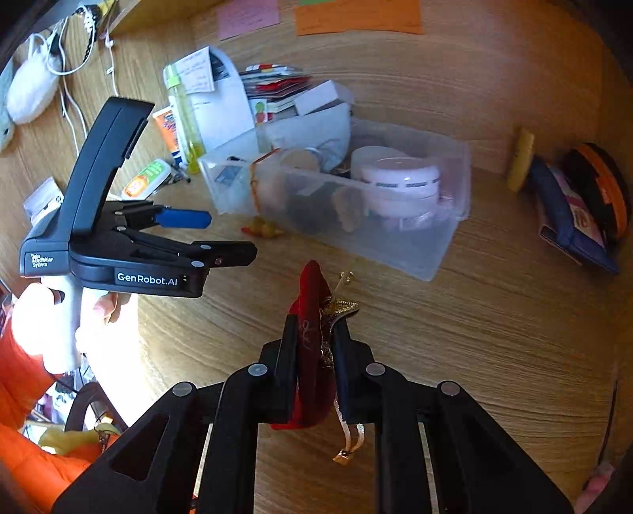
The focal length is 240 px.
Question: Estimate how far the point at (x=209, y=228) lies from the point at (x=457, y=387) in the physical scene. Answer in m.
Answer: 0.276

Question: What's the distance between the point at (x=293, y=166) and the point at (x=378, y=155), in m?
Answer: 0.086

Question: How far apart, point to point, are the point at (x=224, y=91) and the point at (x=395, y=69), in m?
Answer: 0.262

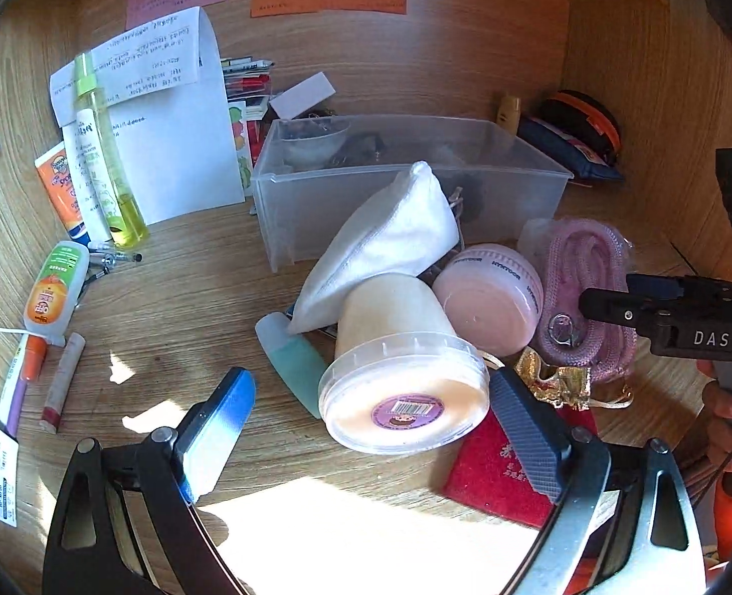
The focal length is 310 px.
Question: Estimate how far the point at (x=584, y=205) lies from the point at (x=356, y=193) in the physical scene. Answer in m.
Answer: 0.323

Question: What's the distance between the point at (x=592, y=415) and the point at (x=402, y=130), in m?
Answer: 0.323

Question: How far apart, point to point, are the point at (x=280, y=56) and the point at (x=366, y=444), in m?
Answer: 0.427

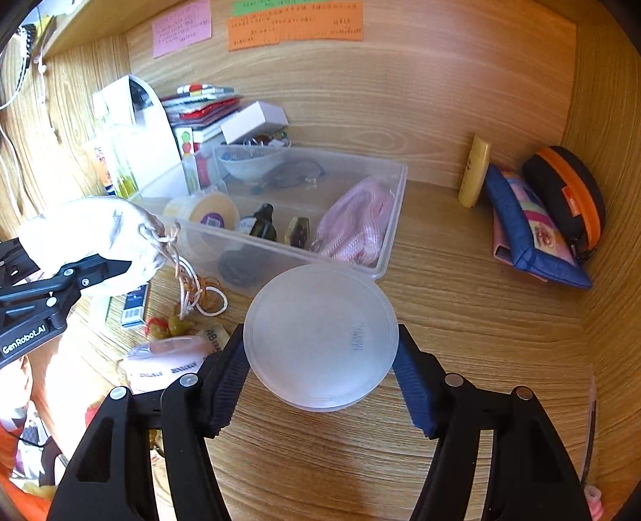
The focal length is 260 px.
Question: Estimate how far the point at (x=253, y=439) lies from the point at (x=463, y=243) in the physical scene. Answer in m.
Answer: 0.280

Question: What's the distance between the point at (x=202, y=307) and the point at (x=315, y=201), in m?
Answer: 0.181

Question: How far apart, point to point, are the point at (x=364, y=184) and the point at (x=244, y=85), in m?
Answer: 0.270

